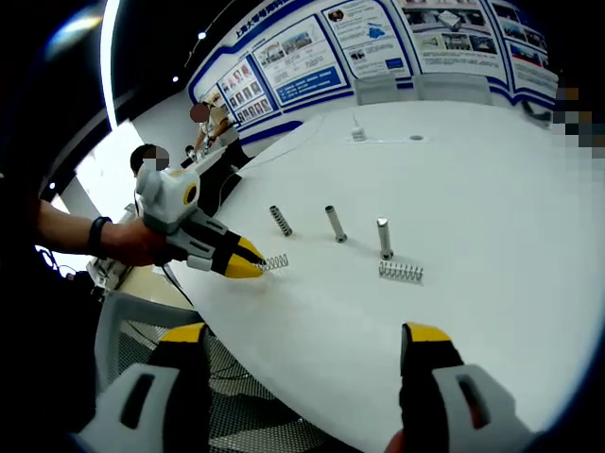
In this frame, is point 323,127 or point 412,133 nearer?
point 412,133

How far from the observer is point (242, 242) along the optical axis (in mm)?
264

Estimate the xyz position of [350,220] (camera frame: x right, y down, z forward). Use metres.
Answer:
(0.069, -0.021, 0.307)

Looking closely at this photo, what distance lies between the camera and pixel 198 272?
37.6 cm

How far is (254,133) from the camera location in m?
3.24

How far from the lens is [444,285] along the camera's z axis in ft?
0.56

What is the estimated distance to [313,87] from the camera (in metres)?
2.02

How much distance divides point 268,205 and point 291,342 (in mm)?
322

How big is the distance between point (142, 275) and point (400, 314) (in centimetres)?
370.3

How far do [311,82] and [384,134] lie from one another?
2.18m

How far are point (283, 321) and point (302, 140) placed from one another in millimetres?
735

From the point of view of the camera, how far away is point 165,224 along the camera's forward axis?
0.18 meters

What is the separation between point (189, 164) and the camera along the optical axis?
279.8 centimetres

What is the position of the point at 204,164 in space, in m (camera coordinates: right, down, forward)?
(-1.081, -0.736, 1.828)

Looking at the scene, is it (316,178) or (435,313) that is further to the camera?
(316,178)

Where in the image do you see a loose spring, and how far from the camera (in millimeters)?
(401, 273), 203 millimeters

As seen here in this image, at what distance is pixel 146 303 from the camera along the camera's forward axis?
22.4 cm

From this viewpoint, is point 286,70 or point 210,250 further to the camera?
point 286,70
